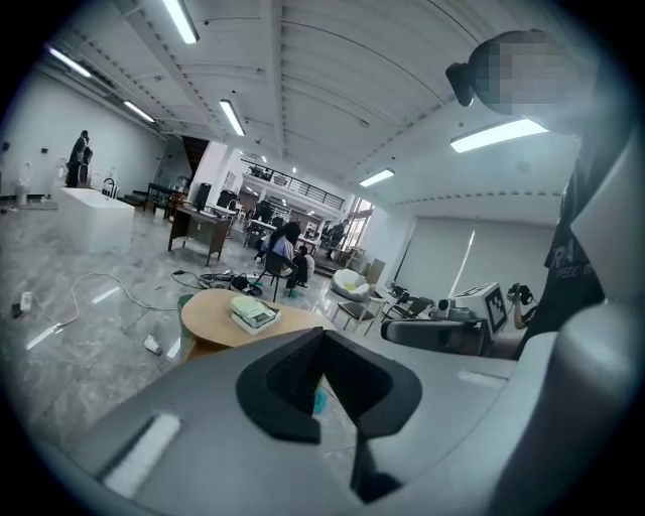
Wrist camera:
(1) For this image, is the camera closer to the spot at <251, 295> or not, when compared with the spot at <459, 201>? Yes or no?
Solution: yes
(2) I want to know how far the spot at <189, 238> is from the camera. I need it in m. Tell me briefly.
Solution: About 2.16 metres from the camera.
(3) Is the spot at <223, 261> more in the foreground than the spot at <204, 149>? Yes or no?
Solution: yes
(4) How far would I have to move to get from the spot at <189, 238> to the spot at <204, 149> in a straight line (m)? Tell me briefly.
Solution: Best guess: 3.88 metres.
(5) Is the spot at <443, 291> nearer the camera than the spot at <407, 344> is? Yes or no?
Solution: no
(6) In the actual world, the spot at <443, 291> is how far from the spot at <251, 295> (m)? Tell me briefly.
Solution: Looks like 3.53 metres.
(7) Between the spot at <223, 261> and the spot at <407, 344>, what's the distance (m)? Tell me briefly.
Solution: 2.98 metres or so.
